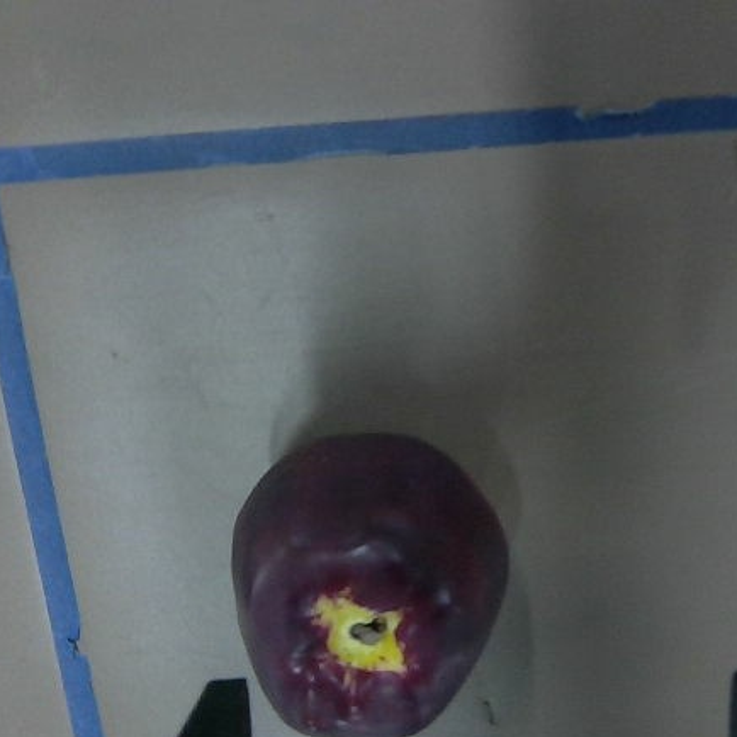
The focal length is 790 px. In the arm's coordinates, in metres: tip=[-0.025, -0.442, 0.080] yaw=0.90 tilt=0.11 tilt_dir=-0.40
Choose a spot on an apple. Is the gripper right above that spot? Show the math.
Apple: pixel (369, 556)
Where the gripper would land: (472, 620)
Offset right in the picture ≈ -0.024 m
Offset up in the picture ≈ 0.019 m
Picture right, in the arm's axes = (cos(yaw), sin(yaw)) = (cos(0.90), sin(0.90)) = (0.622, 0.783)
Picture up, in the arm's axes = (-sin(yaw), cos(yaw)) = (-0.783, 0.622)
Move = offset right × picture right + offset up × picture up = -0.024 × (0.622, 0.783) + 0.019 × (-0.783, 0.622) = (-0.030, -0.007) m
Goal = tip + move = (-0.025, -0.442) + (-0.030, -0.007) = (-0.055, -0.449) m
Length of the move = √((-0.030)² + (-0.007)²) = 0.031 m
Lined up (within 0.02 m)? 0.031 ≥ 0.02, so no
